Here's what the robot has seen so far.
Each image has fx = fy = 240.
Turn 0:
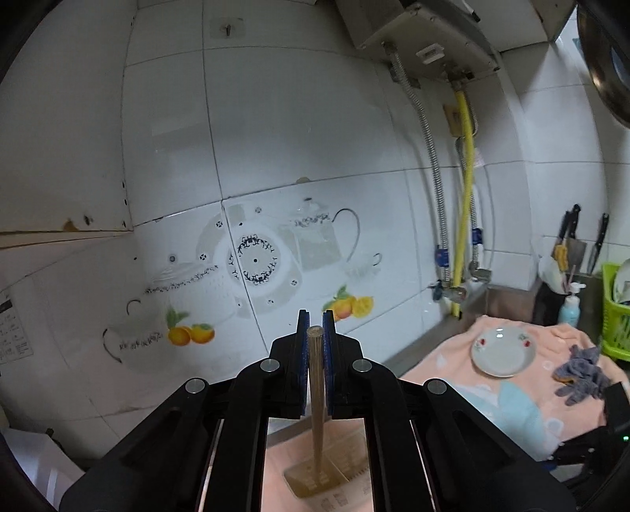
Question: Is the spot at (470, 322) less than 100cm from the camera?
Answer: Yes

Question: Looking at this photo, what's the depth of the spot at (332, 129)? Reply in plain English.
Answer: The distance from the camera to the spot at (332, 129) is 34.5cm.

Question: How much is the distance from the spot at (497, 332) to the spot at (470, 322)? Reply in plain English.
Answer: The distance of the spot at (497, 332) from the spot at (470, 322) is about 8.8cm.

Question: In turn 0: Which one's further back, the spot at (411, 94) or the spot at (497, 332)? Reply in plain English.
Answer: Comparing the spot at (411, 94) with the spot at (497, 332), the object at greater depth is the spot at (497, 332).

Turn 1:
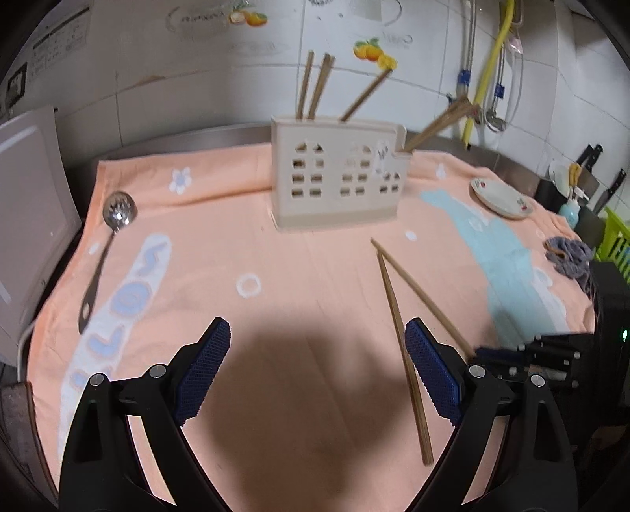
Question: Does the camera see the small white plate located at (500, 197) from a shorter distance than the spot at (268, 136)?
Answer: No

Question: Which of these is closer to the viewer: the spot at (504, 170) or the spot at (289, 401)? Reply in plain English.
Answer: Of the two, the spot at (504, 170) and the spot at (289, 401), the one nearest the camera is the spot at (289, 401).

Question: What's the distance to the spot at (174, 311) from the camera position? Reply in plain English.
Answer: The spot at (174, 311) appears at a camera distance of 20.2cm.

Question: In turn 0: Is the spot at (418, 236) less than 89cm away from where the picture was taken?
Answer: Yes

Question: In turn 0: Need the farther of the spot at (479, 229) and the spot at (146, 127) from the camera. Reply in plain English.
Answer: Looking at the spot at (479, 229) and the spot at (146, 127), the one further back is the spot at (479, 229).

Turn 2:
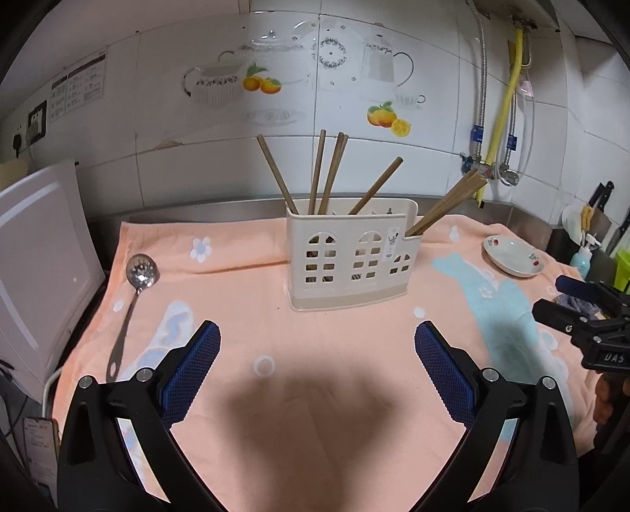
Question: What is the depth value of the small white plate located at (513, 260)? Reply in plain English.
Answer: The camera sees the small white plate located at (513, 260) at a depth of 46.7cm.

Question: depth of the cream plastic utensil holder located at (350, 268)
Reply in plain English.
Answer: The z-distance from the camera to the cream plastic utensil holder located at (350, 268) is 31.6cm.

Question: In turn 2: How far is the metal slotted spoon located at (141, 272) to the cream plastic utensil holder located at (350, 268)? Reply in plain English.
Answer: From the metal slotted spoon located at (141, 272) to the cream plastic utensil holder located at (350, 268) it is 35.1cm.

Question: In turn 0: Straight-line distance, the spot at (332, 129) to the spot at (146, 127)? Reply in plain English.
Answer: In the real scene, the spot at (332, 129) and the spot at (146, 127) are separated by 27.5cm, point to point.

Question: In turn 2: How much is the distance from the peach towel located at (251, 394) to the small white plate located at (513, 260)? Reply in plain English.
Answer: The peach towel located at (251, 394) and the small white plate located at (513, 260) sit about 63.2cm from each other.

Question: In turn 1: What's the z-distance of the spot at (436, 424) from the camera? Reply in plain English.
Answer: The distance between the camera and the spot at (436, 424) comes out to 13.7cm.

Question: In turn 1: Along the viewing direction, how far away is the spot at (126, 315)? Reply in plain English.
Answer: Relative to the camera, the spot at (126, 315) sits at a depth of 18.8cm.

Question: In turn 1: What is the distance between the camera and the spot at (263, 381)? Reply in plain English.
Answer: The camera sees the spot at (263, 381) at a depth of 16.4cm.

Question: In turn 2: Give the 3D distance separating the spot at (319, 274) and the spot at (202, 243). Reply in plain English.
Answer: Taking depth into account, the spot at (319, 274) and the spot at (202, 243) are 22.8cm apart.

